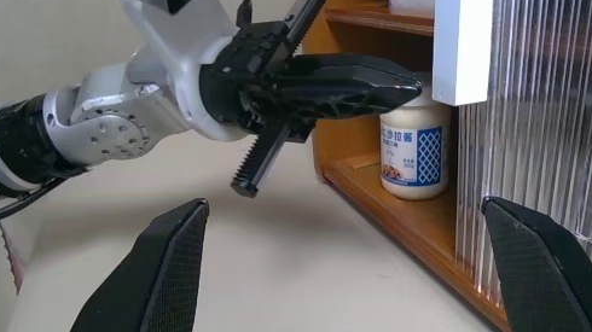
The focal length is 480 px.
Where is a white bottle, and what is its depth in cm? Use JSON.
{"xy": [415, 132], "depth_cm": 34.3}
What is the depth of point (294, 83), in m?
0.226
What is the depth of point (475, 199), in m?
0.250
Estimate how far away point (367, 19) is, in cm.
32.9
